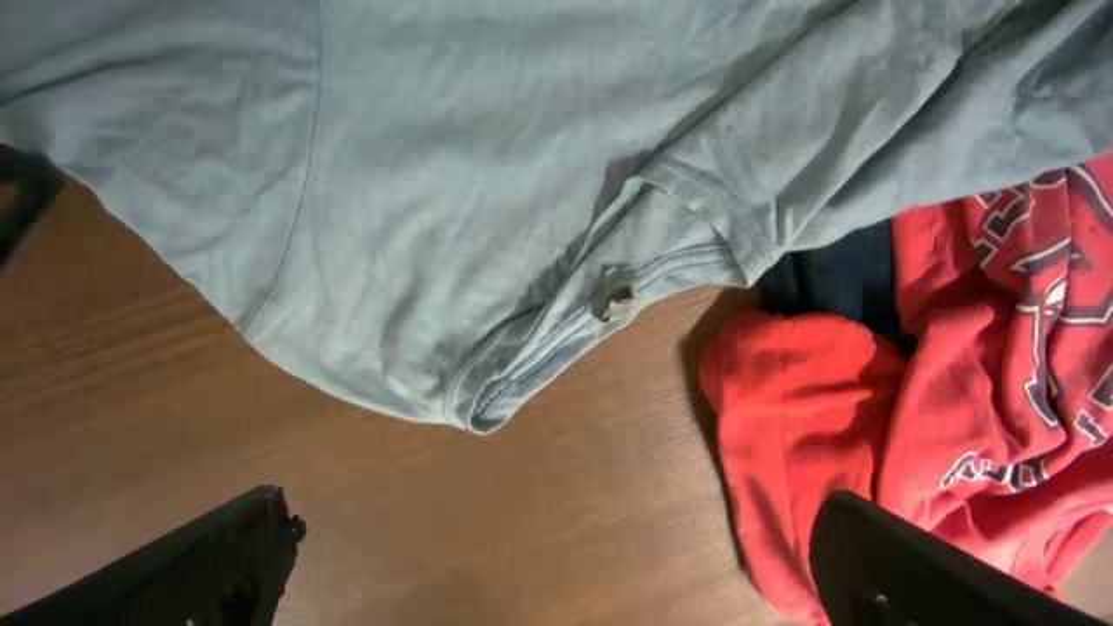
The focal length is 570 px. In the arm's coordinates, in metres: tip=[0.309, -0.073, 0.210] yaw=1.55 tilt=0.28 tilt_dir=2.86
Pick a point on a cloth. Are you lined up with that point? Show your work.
Cloth: at (430, 176)
Where the gripper would land: (524, 310)
Gap right in the picture ≈ -0.048 m
Gap up in the picture ≈ 0.071 m
Picture right, in the arm's axes = (cos(yaw), sin(yaw)) = (cos(1.55), sin(1.55)) = (0.021, 1.000)
Picture up, in the arm's axes = (-sin(yaw), cos(yaw)) = (-1.000, 0.021)
Move = gap right × picture right + gap up × picture up = -0.048 × (0.021, 1.000) + 0.071 × (-1.000, 0.021) = (-0.072, -0.047) m
New position = tip + move = (0.309, -0.073) + (-0.072, -0.047) = (0.237, -0.120) m
Distance to move = √((-0.072)² + (-0.047)²) = 0.086 m
Lined up (within 0.02 m)? 0.086 ≥ 0.02, so no
